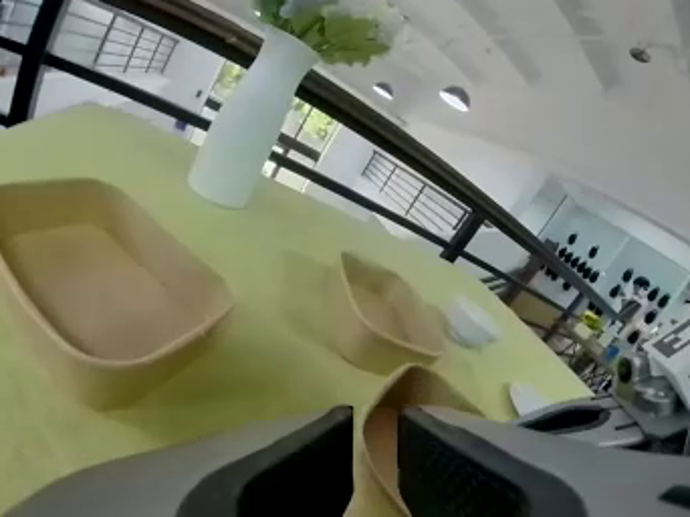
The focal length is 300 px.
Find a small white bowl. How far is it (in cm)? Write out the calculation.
Pixel: (469, 324)
Endpoints: (449, 305), (486, 343)
Apparent span = sqrt((486 - 449)^2 + (343 - 305)^2) = 53 px
Actual span: about 8.1 cm
Distance from the camera = focal length * actual span / apparent span = 300 * 8.1 / 53 = 45.8 cm
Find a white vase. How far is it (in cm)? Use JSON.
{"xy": [249, 120], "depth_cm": 35.0}
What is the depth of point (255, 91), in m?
0.339
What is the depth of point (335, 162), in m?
5.982
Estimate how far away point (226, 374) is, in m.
0.183
